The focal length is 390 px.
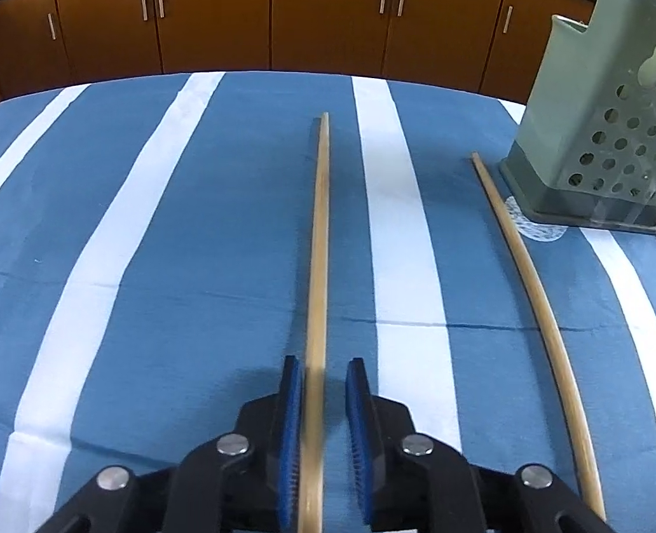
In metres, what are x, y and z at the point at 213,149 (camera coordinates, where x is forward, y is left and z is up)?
(0.209, 0.065, 0.067)

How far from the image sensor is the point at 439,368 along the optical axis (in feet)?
0.436

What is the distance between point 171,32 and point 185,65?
136mm

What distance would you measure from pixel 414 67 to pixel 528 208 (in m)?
1.214

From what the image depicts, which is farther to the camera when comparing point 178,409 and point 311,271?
point 311,271

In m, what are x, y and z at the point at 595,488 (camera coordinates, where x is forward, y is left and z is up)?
(0.099, -0.097, -0.079)

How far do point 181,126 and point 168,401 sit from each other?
0.585 feet

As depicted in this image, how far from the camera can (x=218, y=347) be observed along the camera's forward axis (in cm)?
13.2

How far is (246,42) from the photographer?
1104 mm

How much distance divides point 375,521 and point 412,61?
1.379m

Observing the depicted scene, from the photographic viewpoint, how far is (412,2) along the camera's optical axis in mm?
1014

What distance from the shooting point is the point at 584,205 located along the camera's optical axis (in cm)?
18.8

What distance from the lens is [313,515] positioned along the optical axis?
0.096 m

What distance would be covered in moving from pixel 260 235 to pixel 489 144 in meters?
0.172

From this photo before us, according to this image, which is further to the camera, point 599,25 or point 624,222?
point 624,222

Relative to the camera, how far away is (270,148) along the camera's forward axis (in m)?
0.213

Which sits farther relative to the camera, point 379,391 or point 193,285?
point 193,285

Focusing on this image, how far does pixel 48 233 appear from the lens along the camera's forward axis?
16.0cm

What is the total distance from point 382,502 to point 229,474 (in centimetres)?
3.1

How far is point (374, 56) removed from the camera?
117.0 cm

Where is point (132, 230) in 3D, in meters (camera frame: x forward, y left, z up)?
(0.165, 0.090, 0.017)

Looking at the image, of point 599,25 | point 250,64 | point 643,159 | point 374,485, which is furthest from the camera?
point 250,64

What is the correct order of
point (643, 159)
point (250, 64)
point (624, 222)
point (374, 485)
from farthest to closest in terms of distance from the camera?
point (250, 64) > point (624, 222) > point (643, 159) > point (374, 485)
